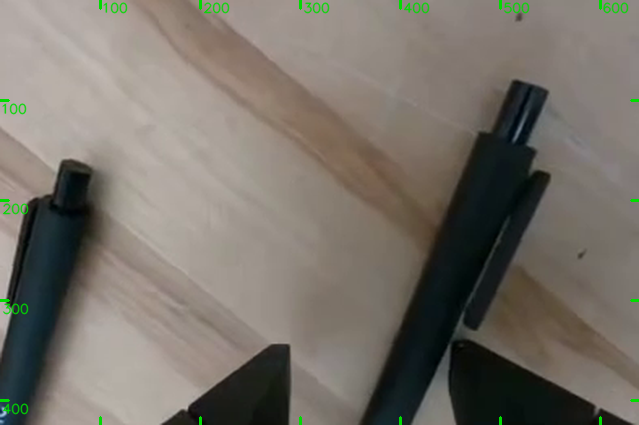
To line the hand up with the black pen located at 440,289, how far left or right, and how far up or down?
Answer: Move the gripper 0.5 inches to the right and 0.6 inches up.
